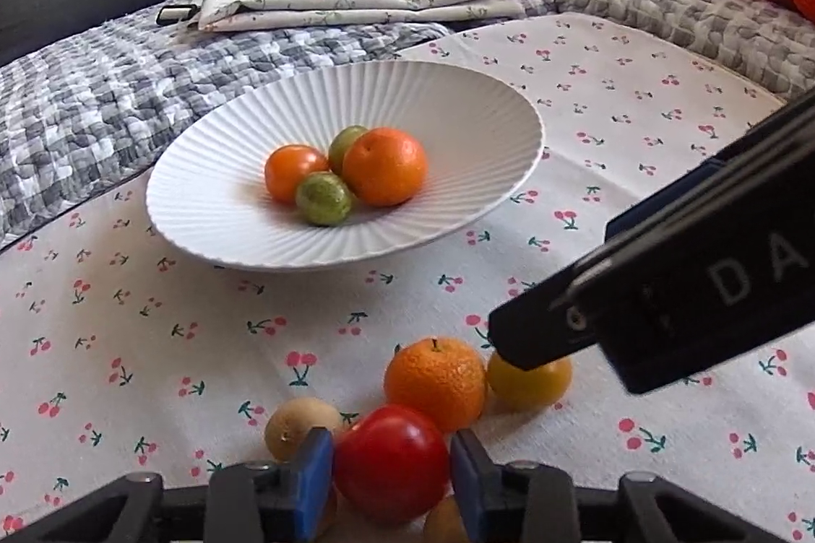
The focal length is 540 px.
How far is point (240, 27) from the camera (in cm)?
40.5
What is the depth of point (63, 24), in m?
0.62
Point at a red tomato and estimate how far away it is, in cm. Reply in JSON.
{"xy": [389, 468], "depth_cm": 14.3}
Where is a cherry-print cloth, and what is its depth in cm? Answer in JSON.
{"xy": [96, 354], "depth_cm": 24.2}
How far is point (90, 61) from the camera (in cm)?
44.1
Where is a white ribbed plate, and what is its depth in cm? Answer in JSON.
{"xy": [481, 136], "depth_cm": 28.7}
